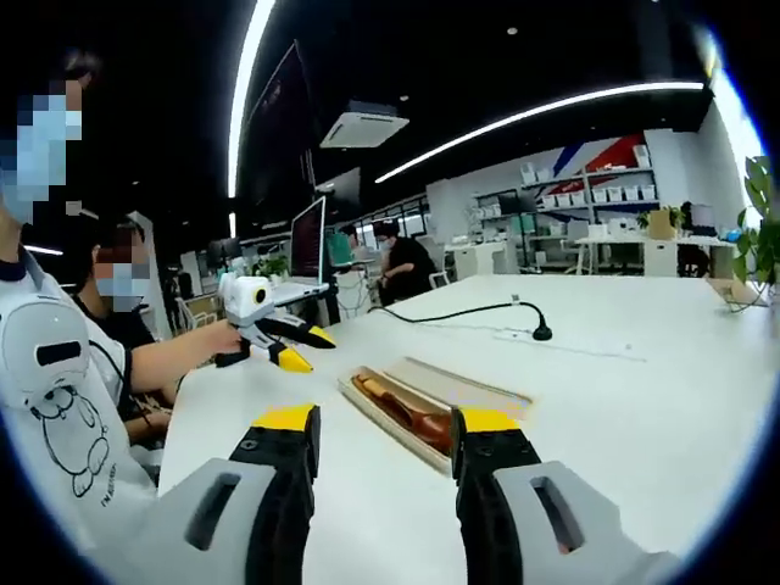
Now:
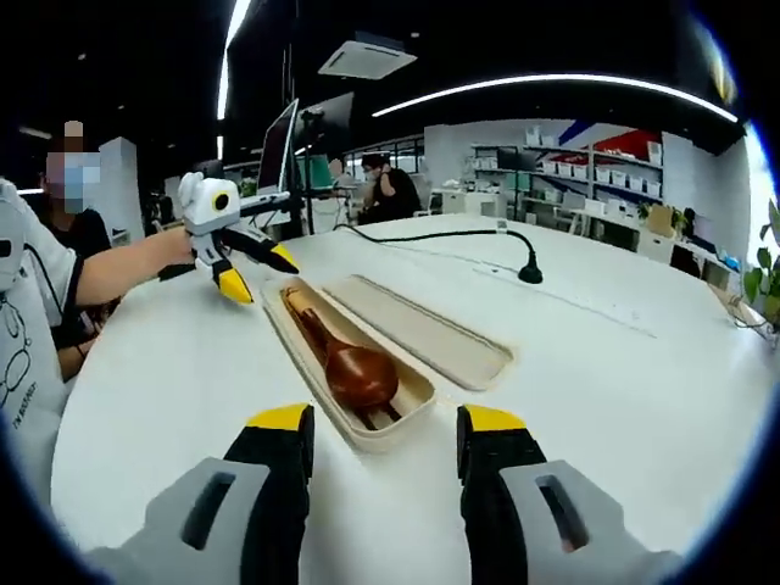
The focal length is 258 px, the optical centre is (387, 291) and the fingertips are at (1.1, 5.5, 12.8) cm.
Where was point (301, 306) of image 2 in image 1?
[378, 390]
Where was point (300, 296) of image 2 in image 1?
[373, 383]
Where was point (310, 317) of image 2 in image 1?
[388, 398]
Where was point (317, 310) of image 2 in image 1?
[392, 391]
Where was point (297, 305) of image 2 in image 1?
[375, 390]
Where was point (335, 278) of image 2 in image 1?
[390, 362]
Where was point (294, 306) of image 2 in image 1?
[371, 391]
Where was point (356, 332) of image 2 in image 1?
[425, 403]
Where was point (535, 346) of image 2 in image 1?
[554, 393]
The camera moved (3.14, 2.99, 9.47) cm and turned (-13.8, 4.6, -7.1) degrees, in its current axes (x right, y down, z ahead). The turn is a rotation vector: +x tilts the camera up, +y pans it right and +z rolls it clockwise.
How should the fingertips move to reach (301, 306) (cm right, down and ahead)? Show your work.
Same point in image 1: (378, 390)
Lens distortion: small
Corrected for the turn = (378, 390) rotated by (13.8, -4.6, 7.1) degrees = (350, 321)
Shift in x = 350 - 301 = 49 px
Pixels from centre = 350 - 387 = -37 px
Depth = (focal length * move right - pixels from centre * move ahead) / shift = (258 * 3.14 - (-37) * 9.47) / 49 = (810.12 - (-350.39)) / 49 = 1160.51 / 49 = 23.7 cm
Right of the camera: about -8.2 cm
Down from the camera: about 1.4 cm
Offset = (right, down, depth) - fingertips = (-8.2, 1.4, 23.7) - (1.1, 5.5, 12.8) = (-9.3, -4.1, 10.9) cm
Would closing now pinch that exact spot? no
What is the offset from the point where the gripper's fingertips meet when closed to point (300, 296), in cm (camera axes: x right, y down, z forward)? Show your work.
Same point in image 1: (373, 383)
Lens distortion: small
Corrected for the turn = (373, 383) rotated by (13.8, -4.6, 7.1) degrees = (346, 314)
Shift in x = 346 - 300 = 46 px
Pixels from centre = 346 - 387 = -41 px
Depth = (focal length * move right - pixels from centre * move ahead) / shift = (258 * 3.14 - (-41) * 9.47) / 46 = (810.12 - (-388.27)) / 46 = 1198.39 / 46 = 26.1 cm
Right of the camera: about -9.2 cm
Down from the camera: about 0.5 cm
Offset = (right, down, depth) - fingertips = (-9.2, 0.5, 26.1) - (1.1, 5.5, 12.8) = (-10.3, -5.0, 13.3) cm
Would closing now pinch that exact spot? no
